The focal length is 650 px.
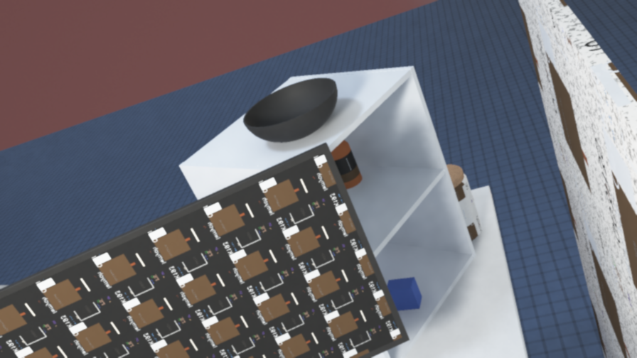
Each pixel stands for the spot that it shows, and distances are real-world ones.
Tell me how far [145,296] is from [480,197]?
0.860m

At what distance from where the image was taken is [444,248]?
4.332 ft

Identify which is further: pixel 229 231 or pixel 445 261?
pixel 445 261

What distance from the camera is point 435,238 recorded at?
4.329 ft

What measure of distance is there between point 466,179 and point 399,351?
37.2 cm

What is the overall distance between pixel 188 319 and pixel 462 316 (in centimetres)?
52.8

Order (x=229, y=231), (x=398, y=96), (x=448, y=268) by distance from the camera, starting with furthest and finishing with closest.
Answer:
(x=448, y=268) → (x=398, y=96) → (x=229, y=231)

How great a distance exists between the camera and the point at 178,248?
2.669 ft

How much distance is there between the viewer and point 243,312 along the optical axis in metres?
0.870

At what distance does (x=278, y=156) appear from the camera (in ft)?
3.274

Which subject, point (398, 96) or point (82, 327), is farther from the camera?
point (398, 96)

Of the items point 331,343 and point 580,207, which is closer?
point 331,343

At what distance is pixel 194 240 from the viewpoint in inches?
32.02

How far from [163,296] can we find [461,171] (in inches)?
26.83

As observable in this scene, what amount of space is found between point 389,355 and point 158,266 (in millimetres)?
494

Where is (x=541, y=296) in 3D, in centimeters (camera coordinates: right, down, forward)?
(75.2, 39.7, 219.9)

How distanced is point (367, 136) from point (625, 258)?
1.877ft

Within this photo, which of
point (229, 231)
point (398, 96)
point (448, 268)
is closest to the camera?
point (229, 231)

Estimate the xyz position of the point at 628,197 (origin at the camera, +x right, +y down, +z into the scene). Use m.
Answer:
(0.314, 0.018, 0.661)

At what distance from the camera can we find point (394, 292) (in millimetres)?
1197

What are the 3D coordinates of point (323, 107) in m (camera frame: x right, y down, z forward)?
(0.007, -0.107, 0.975)

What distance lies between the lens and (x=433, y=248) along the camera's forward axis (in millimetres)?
1343

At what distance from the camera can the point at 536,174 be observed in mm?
2820
